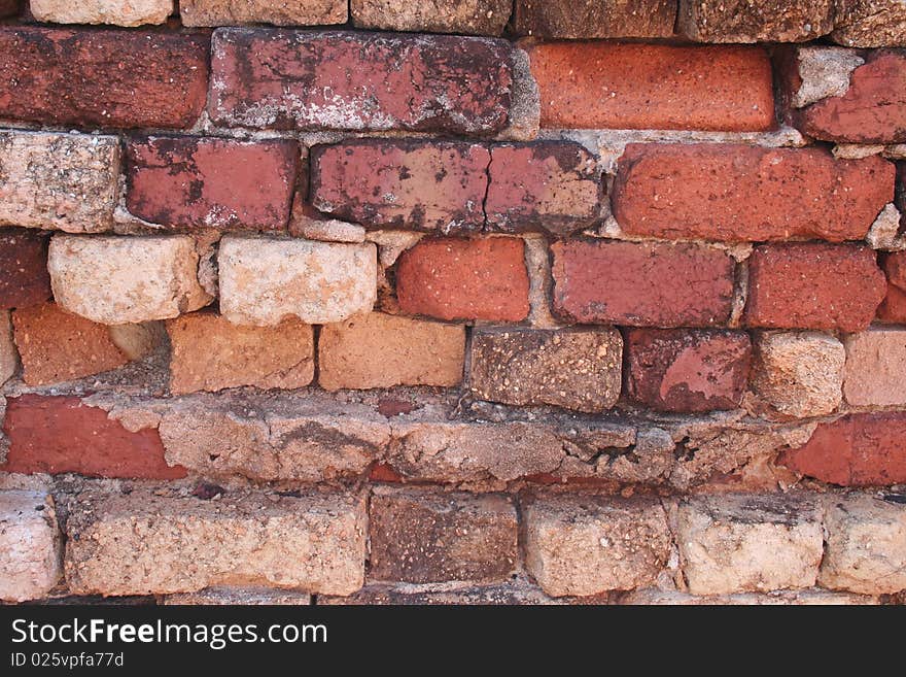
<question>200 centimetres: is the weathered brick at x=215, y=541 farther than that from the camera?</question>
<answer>No</answer>
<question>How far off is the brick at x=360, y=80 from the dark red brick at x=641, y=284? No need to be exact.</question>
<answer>25 centimetres</answer>
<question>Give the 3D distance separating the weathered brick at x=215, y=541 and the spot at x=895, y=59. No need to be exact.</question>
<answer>60 centimetres</answer>
